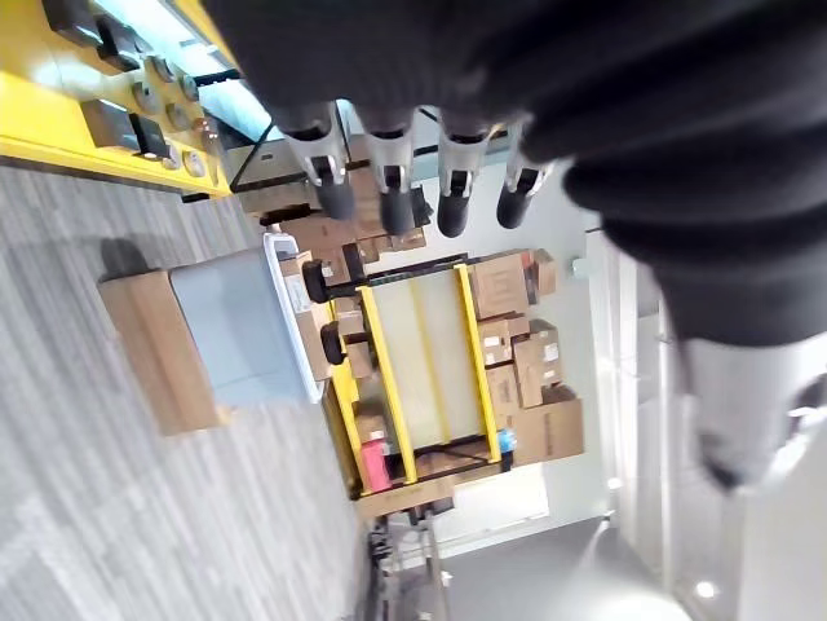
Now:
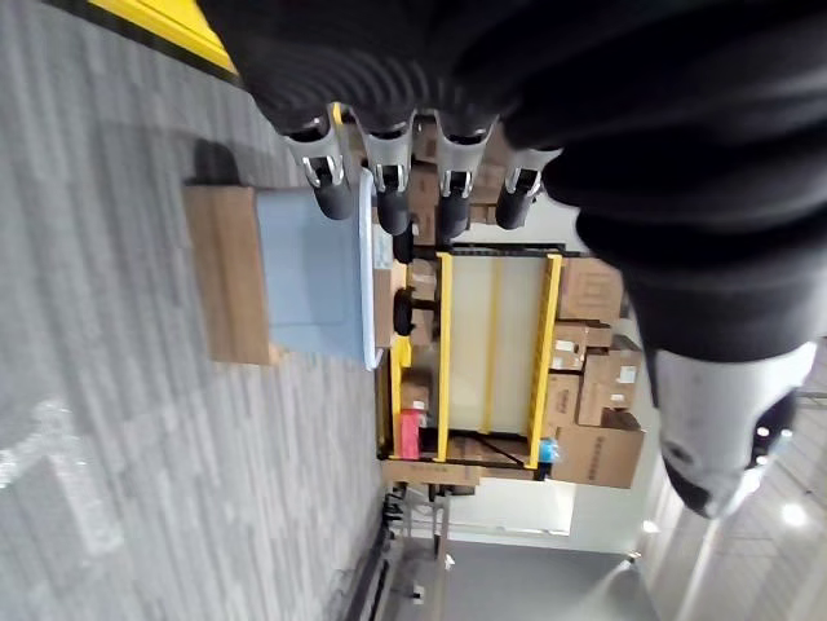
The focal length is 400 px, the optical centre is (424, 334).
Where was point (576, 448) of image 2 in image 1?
[529, 430]
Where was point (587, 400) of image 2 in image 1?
[525, 384]
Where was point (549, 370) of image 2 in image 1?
[486, 367]
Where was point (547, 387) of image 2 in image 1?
[488, 383]
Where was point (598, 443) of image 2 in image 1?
[546, 419]
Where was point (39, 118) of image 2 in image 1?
out of view
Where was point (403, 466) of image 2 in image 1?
[378, 499]
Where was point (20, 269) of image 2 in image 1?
out of view
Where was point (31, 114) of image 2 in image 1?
out of view
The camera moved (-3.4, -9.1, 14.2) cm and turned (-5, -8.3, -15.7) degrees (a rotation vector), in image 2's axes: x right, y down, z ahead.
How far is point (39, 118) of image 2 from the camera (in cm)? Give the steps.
Match in image 1: out of view, so can't triangulate
Estimated depth ≈ 60.3 cm
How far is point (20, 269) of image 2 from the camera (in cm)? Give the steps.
Match in image 1: out of view, so can't triangulate
Estimated depth ≈ 59.2 cm
